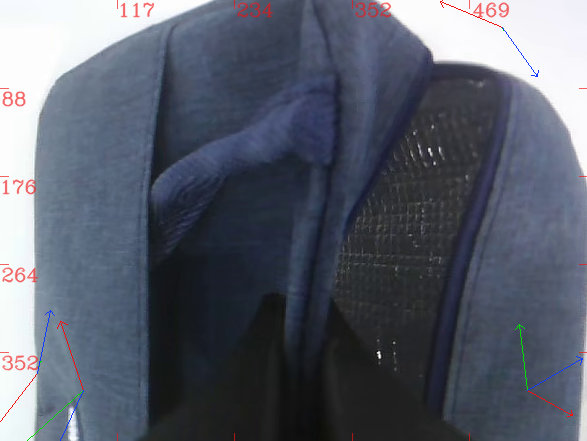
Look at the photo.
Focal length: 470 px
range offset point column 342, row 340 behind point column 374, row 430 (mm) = 28
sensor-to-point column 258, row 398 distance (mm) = 75
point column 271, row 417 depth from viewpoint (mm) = 70
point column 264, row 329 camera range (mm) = 98
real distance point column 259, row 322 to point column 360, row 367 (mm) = 25
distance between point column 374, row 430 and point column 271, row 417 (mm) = 15
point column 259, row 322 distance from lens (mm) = 101
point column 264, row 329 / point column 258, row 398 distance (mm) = 24
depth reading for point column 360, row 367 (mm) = 86
